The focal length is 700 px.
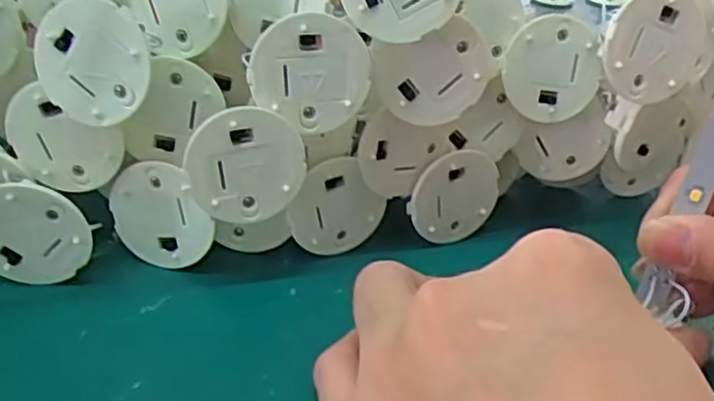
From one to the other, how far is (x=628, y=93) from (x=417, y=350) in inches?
5.20

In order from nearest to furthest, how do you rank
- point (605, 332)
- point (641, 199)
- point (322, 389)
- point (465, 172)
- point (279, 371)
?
point (605, 332)
point (322, 389)
point (279, 371)
point (465, 172)
point (641, 199)

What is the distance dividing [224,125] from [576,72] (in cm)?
13.3

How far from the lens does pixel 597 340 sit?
0.479ft

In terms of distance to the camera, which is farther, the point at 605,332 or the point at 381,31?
the point at 381,31

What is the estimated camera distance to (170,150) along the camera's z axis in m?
0.24

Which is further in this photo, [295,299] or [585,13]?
[585,13]

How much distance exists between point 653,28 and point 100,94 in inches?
7.14

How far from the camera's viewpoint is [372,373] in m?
0.17

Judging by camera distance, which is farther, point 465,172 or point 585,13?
point 585,13

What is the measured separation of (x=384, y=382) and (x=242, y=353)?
6.9 centimetres

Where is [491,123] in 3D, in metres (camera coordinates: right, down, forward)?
(0.052, -0.030, 0.272)

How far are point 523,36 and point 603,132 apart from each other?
55 millimetres

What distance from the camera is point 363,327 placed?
0.19m

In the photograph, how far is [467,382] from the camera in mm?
153

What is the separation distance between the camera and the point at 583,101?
0.26 m

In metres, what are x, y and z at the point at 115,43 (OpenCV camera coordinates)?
(-0.073, -0.048, 0.212)

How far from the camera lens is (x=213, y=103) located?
239 millimetres

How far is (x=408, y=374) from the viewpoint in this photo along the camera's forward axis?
16.2cm

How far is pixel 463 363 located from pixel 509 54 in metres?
0.14

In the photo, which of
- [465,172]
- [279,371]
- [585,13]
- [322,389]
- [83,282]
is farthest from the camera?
[585,13]

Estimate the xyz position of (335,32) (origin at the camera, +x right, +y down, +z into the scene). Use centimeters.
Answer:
(-0.7, -5.3, 22.2)

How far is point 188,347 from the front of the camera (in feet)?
0.72
